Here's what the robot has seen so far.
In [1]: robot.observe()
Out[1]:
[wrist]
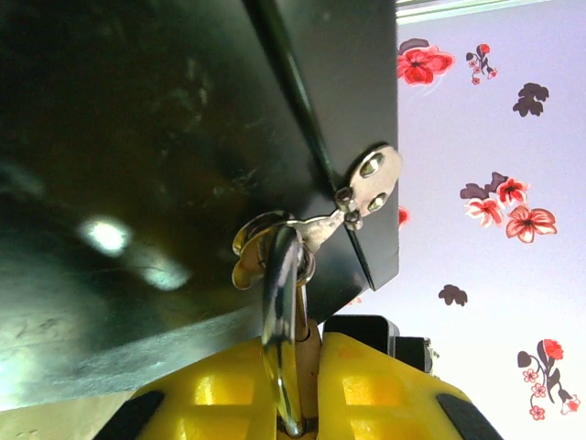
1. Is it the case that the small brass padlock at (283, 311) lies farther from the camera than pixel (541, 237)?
Nope
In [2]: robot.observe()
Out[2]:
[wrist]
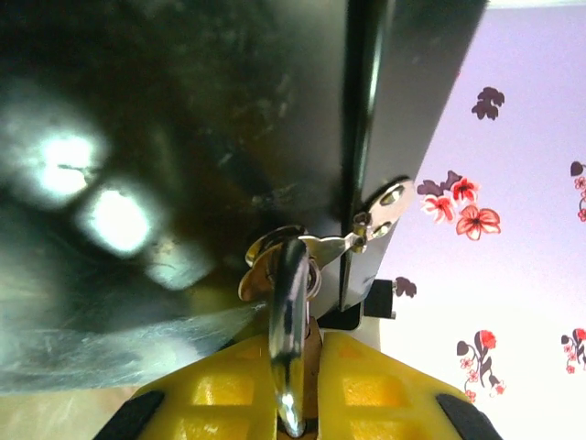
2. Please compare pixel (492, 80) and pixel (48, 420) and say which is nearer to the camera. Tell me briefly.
Pixel (48, 420) is closer.
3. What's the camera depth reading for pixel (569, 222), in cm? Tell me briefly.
About 57.1 centimetres.
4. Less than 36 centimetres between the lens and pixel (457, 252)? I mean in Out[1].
Nope
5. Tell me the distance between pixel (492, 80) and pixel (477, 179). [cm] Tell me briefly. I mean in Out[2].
About 17.0 centimetres apart.
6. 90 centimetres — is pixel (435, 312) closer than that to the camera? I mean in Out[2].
Yep
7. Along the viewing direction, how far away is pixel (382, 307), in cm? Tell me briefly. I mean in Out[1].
About 59.6 centimetres.
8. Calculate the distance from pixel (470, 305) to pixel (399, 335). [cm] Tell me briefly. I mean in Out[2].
I get 12.6 centimetres.
